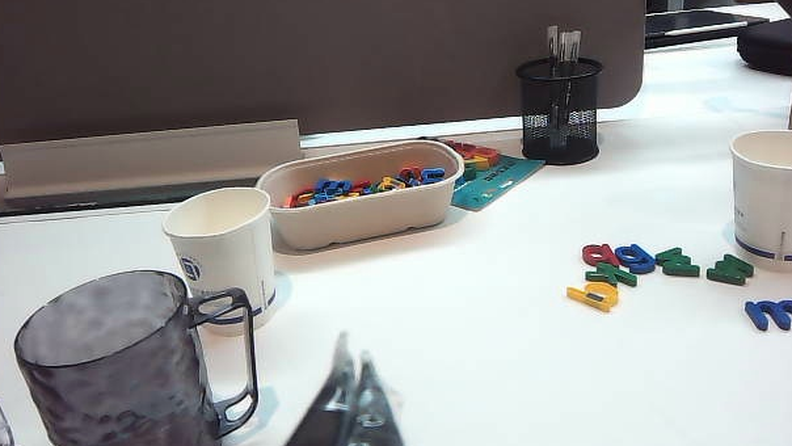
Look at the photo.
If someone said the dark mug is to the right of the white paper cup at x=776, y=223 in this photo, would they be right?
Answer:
no
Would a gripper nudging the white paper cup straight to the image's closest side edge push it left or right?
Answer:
right
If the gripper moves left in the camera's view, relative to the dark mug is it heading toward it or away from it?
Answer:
toward it
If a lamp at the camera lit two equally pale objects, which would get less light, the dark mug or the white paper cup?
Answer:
the white paper cup
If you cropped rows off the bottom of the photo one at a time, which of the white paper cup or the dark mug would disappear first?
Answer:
the dark mug
